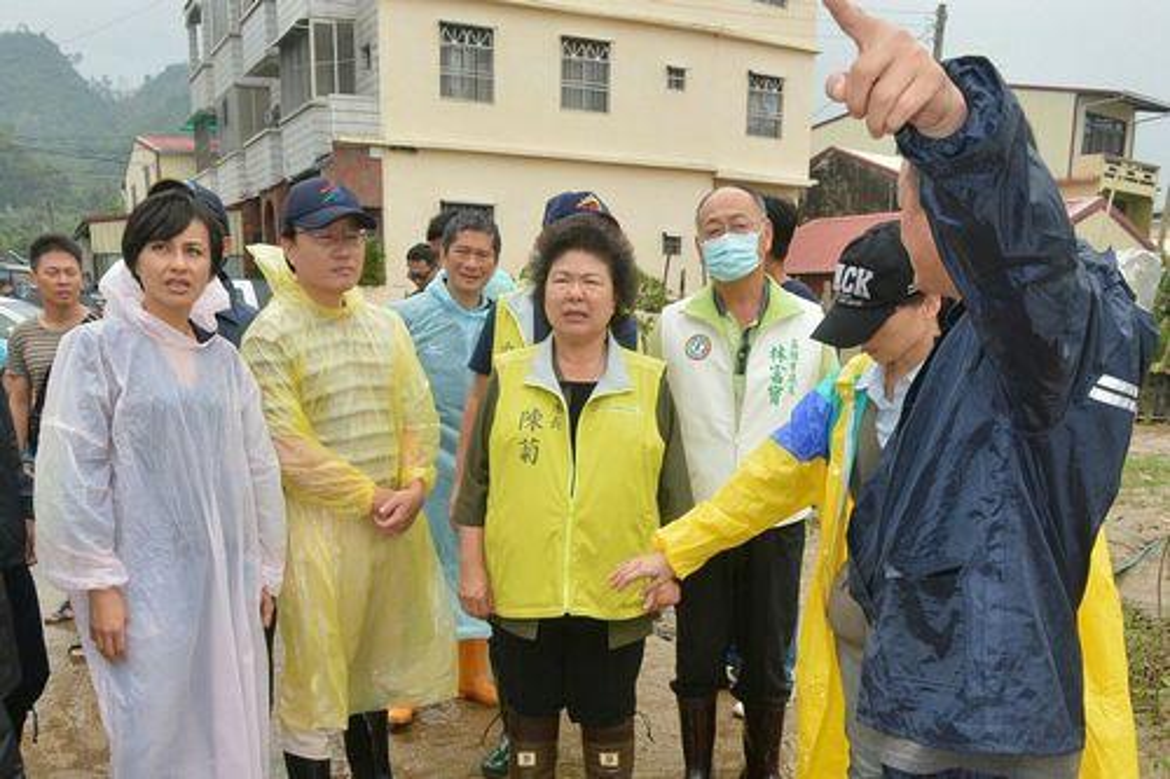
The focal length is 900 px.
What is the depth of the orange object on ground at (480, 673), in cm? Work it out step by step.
Edges: (476, 639), (480, 705)
Actual size ≈ 29.2 cm
Apparent size = √((480 - 476)² + (705 - 639)²) = 66 px
Distance = focal length × actual size / apparent size = 900 × 29.2 / 66 = 398.2 cm
